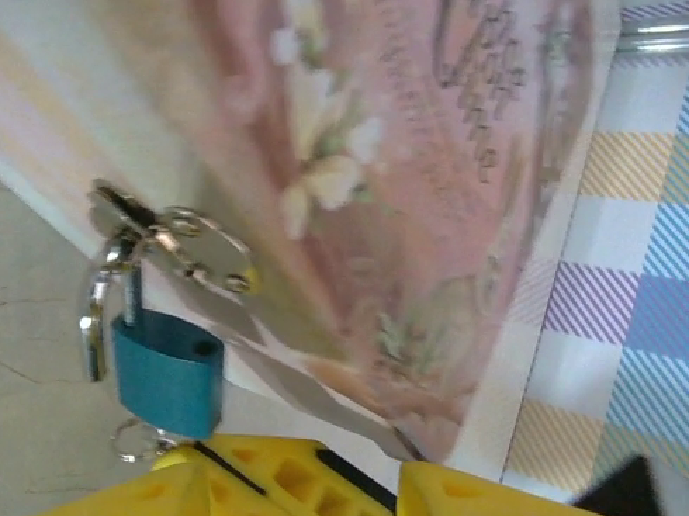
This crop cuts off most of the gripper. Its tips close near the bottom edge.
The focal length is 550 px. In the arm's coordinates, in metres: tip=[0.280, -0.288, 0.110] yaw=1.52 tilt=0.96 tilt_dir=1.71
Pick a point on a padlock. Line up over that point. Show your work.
Padlock: at (168, 381)
Where the gripper would land: (133, 414)
Offset right in the image ≈ 0.002 m
Offset up in the image ≈ 0.010 m
Image right, in the arm's axes = (cos(yaw), sin(yaw)) = (cos(1.52), sin(1.52)) = (0.051, 0.999)
Image up, in the arm's axes = (-sin(yaw), cos(yaw)) = (-0.999, 0.051)
Move = offset right × image right + offset up × image up = 0.002 × (0.051, 0.999) + 0.010 × (-0.999, 0.051) = (-0.010, 0.003) m
New position = tip + move = (0.280, -0.288) + (-0.010, 0.003) = (0.270, -0.285) m
Length of the move = √((-0.010)² + 0.003²) = 0.010 m
Lined up before the move (within 0.02 m)? 0.010 < 0.02, so yes
